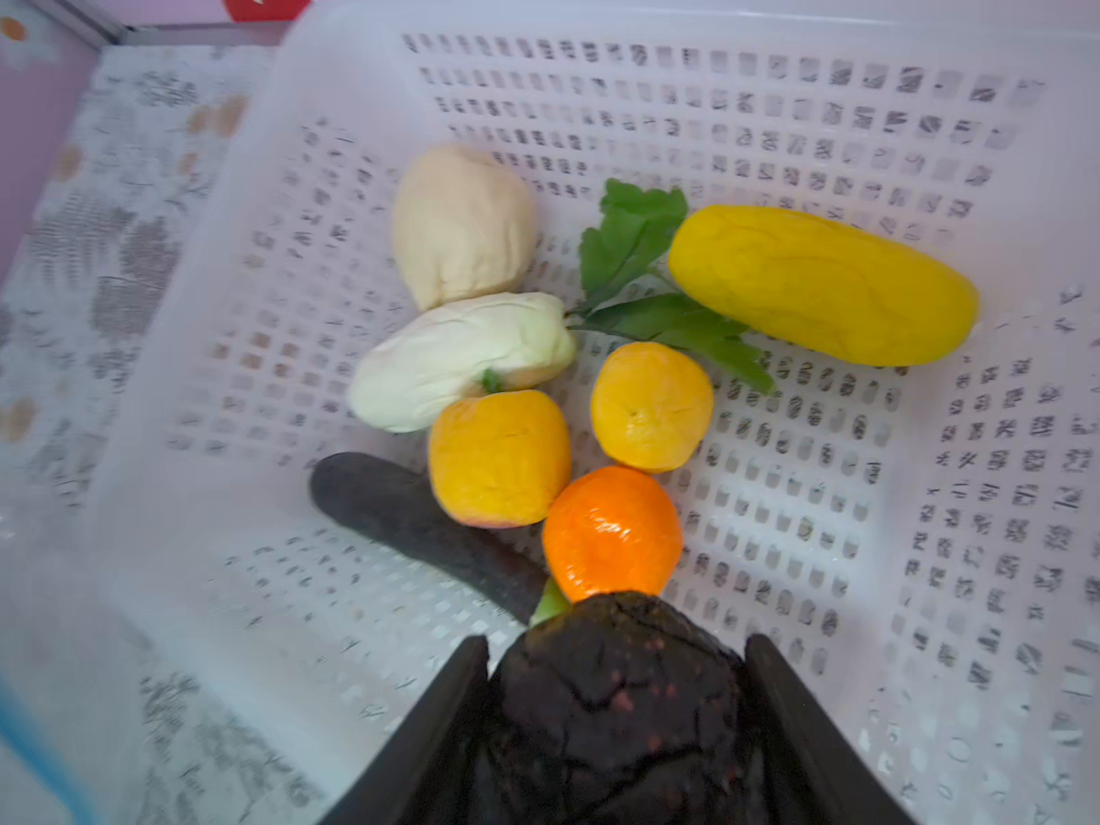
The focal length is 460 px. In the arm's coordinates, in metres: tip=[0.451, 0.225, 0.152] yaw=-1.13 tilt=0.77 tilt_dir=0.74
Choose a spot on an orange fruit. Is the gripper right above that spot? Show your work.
Orange fruit: at (614, 522)
Going straight down, the gripper lands at: (613, 664)
Error right in the picture ~ -0.024 m
Error up in the picture ~ 0.028 m
Picture right, in the arm's axes = (cos(yaw), sin(yaw)) = (cos(-1.13), sin(-1.13)) = (0.427, -0.904)
Picture up, in the arm's axes = (-sin(yaw), cos(yaw)) = (0.904, 0.427)
Move = error right * picture right + error up * picture up = -0.024 * (0.427, -0.904) + 0.028 * (0.904, 0.427) = (0.015, 0.034) m
Goal = tip + move = (0.451, 0.225) + (0.015, 0.034) = (0.466, 0.259) m
Length of the move = sqrt(0.015**2 + 0.034**2) = 0.037 m
Lined up (within 0.02 m)? 0.037 >= 0.02, so no
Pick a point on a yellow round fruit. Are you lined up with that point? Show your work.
Yellow round fruit: at (650, 405)
Going straight down, the gripper lands at: (613, 664)
Error right in the picture ~ -0.007 m, ignoring height (the point only appears right of the landing spot because of the viewpoint)
Error up in the picture ~ 0.071 m
Picture right, in the arm's axes = (cos(yaw), sin(yaw)) = (cos(-1.13), sin(-1.13)) = (0.427, -0.904)
Picture up, in the arm's axes = (-sin(yaw), cos(yaw)) = (0.904, 0.427)
Move = error right * picture right + error up * picture up = -0.007 * (0.427, -0.904) + 0.071 * (0.904, 0.427) = (0.061, 0.037) m
Goal = tip + move = (0.451, 0.225) + (0.061, 0.037) = (0.512, 0.262) m
Length of the move = sqrt(0.061**2 + 0.037**2) = 0.071 m
Lined up (within 0.02 m)? 0.071 >= 0.02, so no
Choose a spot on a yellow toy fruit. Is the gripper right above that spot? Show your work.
Yellow toy fruit: at (839, 290)
Going straight down, the gripper lands at: (613, 664)
Error right in the picture ~ 0.068 m
Error up in the picture ~ 0.107 m
Picture right, in the arm's axes = (cos(yaw), sin(yaw)) = (cos(-1.13), sin(-1.13)) = (0.427, -0.904)
Picture up, in the arm's axes = (-sin(yaw), cos(yaw)) = (0.904, 0.427)
Move = error right * picture right + error up * picture up = 0.068 * (0.427, -0.904) + 0.107 * (0.904, 0.427) = (0.126, -0.016) m
Goal = tip + move = (0.451, 0.225) + (0.126, -0.016) = (0.577, 0.209) m
Length of the move = sqrt(0.126**2 + (-0.016)**2) = 0.127 m
Lined up (within 0.02 m)? 0.127 >= 0.02, so no
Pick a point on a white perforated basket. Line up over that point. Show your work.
White perforated basket: at (990, 531)
Going straight down, the gripper lands at: (613, 664)
Error right in the picture ~ 0.103 m
Error up in the picture ~ 0.023 m
Picture right, in the arm's axes = (cos(yaw), sin(yaw)) = (cos(-1.13), sin(-1.13)) = (0.427, -0.904)
Picture up, in the arm's axes = (-sin(yaw), cos(yaw)) = (0.904, 0.427)
Move = error right * picture right + error up * picture up = 0.103 * (0.427, -0.904) + 0.023 * (0.904, 0.427) = (0.065, -0.083) m
Goal = tip + move = (0.451, 0.225) + (0.065, -0.083) = (0.516, 0.142) m
Length of the move = sqrt(0.065**2 + (-0.083)**2) = 0.105 m
Already lined up (within 0.02 m)? 0.105 >= 0.02, so no
